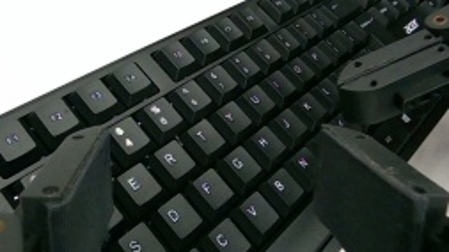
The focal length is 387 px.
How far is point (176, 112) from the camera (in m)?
0.173
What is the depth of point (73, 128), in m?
0.152
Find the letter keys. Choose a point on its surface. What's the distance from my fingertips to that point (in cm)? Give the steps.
Where the fingertips would meet: pixel (215, 151), depth ~ 11.4 cm
Letter keys: pixel (208, 190), depth ~ 15.5 cm
Forward = object depth - fingertip depth = 15.5 - 11.4 = 4.1 cm
Right of the fingertips ~ 0.1 cm
Down from the fingertips ~ 1.9 cm
Distance = sqrt(forward**2 + right**2 + down**2) = sqrt(4.1**2 + 0.1**2 + 1.9**2) = 4.5 cm
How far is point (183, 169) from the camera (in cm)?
15.7
